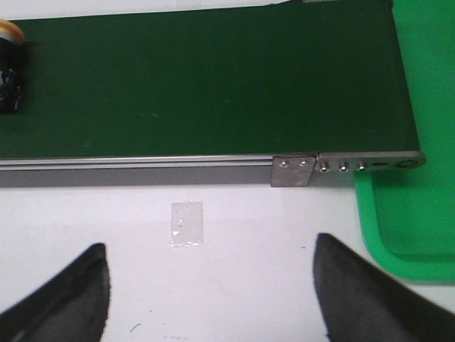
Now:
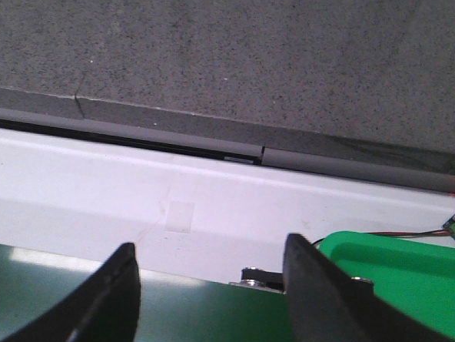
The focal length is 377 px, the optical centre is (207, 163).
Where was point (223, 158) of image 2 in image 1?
out of view
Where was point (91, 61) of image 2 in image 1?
out of view
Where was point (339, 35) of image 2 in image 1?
out of view
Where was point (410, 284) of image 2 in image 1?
[425, 4]
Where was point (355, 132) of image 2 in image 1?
out of view
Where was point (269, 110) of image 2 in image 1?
out of view
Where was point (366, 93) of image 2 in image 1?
out of view
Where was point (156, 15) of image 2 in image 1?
out of view
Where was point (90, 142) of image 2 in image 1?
out of view
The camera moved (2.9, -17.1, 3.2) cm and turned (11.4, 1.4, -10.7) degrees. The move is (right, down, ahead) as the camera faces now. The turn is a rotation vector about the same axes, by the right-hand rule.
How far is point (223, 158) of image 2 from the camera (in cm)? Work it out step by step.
In image 1: out of view, so can't triangulate
Depth ≈ 50.8 cm
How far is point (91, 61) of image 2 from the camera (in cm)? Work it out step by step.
In image 1: out of view, so can't triangulate
Depth ≈ 46.6 cm
